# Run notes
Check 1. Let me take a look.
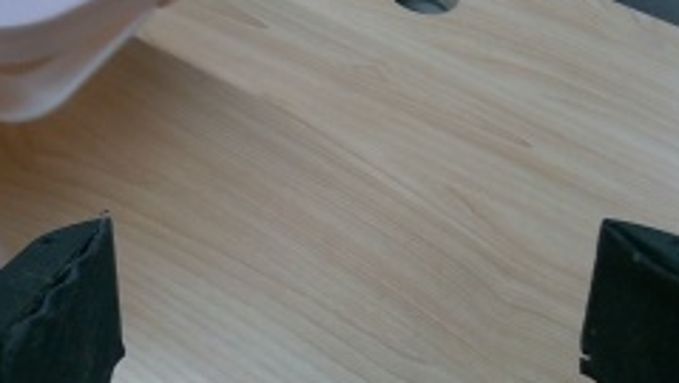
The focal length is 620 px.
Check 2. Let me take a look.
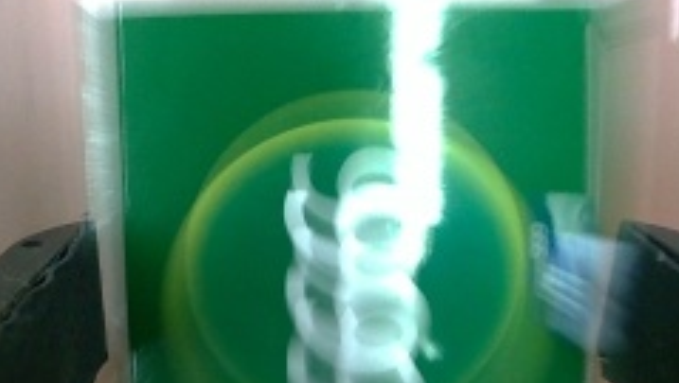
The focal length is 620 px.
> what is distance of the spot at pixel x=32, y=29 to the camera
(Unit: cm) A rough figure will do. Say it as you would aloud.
Eighteen centimetres
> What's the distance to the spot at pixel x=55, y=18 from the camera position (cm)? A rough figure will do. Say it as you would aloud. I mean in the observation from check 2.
Eighteen centimetres
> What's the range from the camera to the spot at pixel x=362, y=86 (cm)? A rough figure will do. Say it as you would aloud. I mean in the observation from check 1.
Thirty-nine centimetres
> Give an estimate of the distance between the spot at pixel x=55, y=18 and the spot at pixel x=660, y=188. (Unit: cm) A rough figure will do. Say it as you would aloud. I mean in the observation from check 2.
Nineteen centimetres
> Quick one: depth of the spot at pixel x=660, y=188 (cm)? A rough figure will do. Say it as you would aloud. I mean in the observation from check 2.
Twenty centimetres
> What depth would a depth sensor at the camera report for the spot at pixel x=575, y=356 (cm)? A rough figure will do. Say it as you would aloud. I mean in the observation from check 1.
Twenty-nine centimetres
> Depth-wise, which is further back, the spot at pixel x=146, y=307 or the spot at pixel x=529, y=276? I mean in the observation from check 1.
The spot at pixel x=529, y=276
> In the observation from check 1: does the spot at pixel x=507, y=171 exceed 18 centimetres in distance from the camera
Yep
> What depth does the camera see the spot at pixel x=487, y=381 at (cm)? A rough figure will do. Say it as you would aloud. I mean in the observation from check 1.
Twenty-seven centimetres
